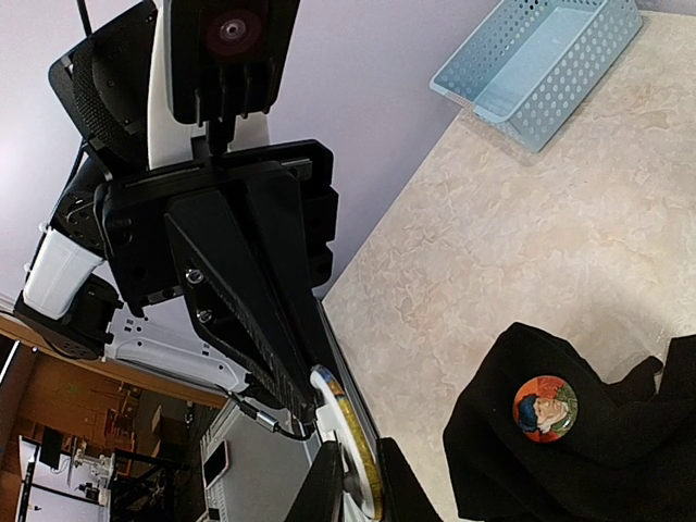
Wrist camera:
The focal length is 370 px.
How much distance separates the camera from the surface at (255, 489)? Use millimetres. 602 mm
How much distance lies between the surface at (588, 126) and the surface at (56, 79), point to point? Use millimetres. 502 mm
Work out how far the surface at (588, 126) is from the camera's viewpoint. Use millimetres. 365 mm
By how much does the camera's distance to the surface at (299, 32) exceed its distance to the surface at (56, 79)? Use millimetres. 351 mm
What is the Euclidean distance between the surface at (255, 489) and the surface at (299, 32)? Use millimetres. 800 mm
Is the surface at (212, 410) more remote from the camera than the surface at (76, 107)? Yes
